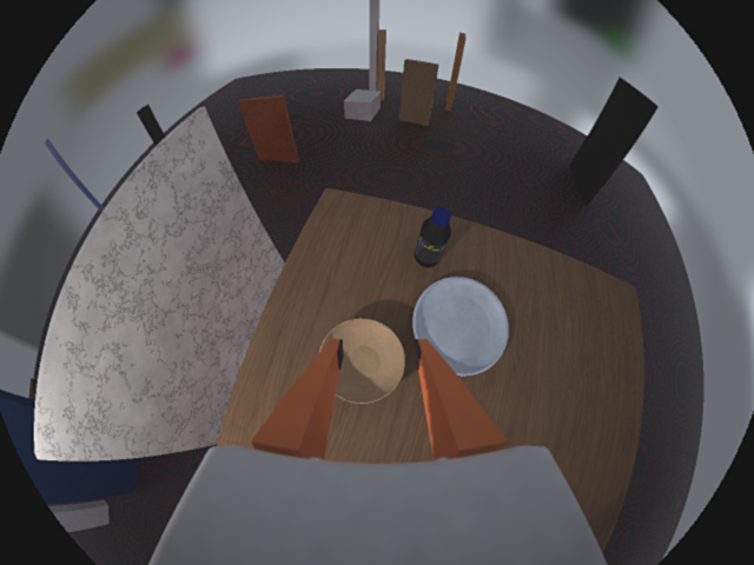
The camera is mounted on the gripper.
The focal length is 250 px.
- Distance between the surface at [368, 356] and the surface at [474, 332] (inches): 8
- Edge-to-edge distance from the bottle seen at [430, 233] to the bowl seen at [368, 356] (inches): 6
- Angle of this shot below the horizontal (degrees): 65
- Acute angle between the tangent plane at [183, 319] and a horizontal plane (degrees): 90
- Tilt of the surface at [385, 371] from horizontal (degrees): 31
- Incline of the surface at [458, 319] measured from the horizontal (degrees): 0
